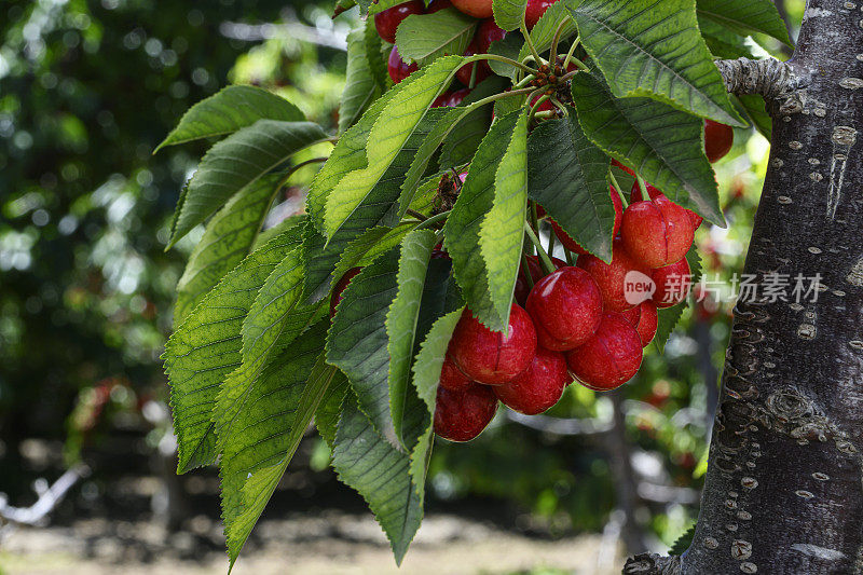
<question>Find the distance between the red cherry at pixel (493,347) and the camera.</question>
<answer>The red cherry at pixel (493,347) sits about 0.290m away.</answer>
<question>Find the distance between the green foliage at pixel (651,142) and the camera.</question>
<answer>The green foliage at pixel (651,142) sits about 0.292m away.</answer>
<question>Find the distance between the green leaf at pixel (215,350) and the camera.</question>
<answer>The green leaf at pixel (215,350) sits about 0.331m away.</answer>
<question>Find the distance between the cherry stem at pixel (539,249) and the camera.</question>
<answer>The cherry stem at pixel (539,249) sits about 0.323m away.</answer>
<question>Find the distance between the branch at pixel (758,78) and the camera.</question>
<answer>The branch at pixel (758,78) sits about 0.346m away.</answer>
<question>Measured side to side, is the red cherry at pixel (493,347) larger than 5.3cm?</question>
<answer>no</answer>
